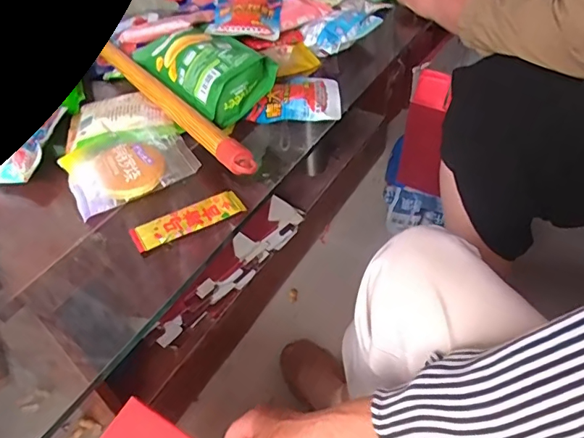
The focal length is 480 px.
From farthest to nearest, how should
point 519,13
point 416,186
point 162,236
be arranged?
point 416,186
point 519,13
point 162,236

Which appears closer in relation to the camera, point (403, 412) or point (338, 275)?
point (403, 412)

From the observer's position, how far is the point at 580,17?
503mm

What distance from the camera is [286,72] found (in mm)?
639

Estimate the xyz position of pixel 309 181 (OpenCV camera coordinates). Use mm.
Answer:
(40, -84, 1076)

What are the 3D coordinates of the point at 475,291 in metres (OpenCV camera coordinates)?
(0.148, 0.059, 0.384)

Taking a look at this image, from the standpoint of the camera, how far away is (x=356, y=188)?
45.87 inches

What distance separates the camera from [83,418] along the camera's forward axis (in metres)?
0.816

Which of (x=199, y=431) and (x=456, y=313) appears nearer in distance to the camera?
(x=456, y=313)

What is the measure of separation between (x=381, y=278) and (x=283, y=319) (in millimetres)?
560

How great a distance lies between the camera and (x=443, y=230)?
0.432 meters

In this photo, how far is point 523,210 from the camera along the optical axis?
70.4 cm

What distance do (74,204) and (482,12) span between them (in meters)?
0.540

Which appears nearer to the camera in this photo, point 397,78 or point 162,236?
point 162,236

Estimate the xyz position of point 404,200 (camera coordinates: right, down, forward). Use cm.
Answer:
(24.0, -3.9, 101.5)

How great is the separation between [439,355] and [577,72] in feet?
1.257

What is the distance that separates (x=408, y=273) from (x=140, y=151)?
1.019 feet

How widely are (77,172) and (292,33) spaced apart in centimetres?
36.0

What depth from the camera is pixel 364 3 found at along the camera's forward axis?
770mm

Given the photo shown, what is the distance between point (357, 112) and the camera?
116.3 cm

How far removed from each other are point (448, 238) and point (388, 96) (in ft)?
2.681

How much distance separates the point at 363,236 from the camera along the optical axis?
1.155 metres

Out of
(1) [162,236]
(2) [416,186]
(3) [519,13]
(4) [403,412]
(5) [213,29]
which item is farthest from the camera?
(2) [416,186]
